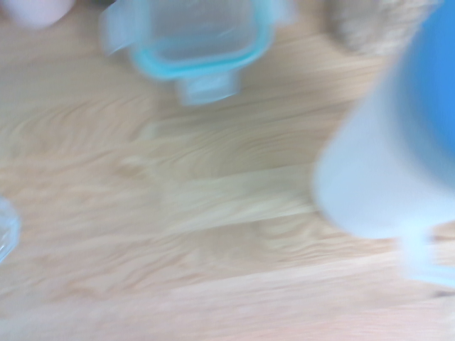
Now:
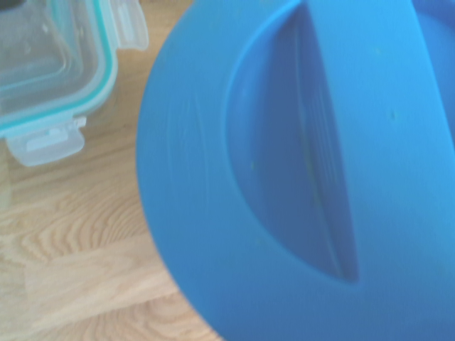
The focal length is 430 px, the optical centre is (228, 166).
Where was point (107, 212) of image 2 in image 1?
[229, 152]
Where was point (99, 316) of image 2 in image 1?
[219, 228]
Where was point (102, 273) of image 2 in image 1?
[223, 197]
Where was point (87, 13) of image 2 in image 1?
out of view
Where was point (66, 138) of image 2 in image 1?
[220, 85]
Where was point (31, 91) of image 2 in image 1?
[200, 47]
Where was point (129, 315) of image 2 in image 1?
[242, 230]
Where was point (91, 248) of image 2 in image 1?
[215, 176]
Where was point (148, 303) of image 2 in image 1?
[257, 222]
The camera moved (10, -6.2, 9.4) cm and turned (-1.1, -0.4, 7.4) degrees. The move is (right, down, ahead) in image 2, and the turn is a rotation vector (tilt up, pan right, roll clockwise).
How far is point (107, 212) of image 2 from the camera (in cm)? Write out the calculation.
Same point in image 1: (229, 152)
Lens distortion: small
Without the rotation = (229, 152) rotated by (1.1, 0.4, -7.4) degrees = (230, 144)
Disparity in x = 230 - 107 = 123 px
Pixels from centre = 230 - 228 = 2 px
Depth = (focal length · move right - pixels from centre · move ahead) / disparity = (430 · 10 - 2 · 9.4) / 123 = (4300 - 18.8) / 123 = 4281.2 / 123 = 34.8 cm
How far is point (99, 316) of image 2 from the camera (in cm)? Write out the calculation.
Same point in image 1: (219, 228)
Lens distortion: small
Without the rotation = (219, 228) rotated by (1.1, 0.4, -7.4) degrees = (230, 220)
Disparity in x = 230 - 99 = 131 px
Pixels from centre = 230 - 228 = 2 px
Depth = (focal length · move right - pixels from centre · move ahead) / disparity = (430 · 10 - 2 · 9.4) / 131 = (4300 - 18.8) / 131 = 4281.2 / 131 = 32.7 cm
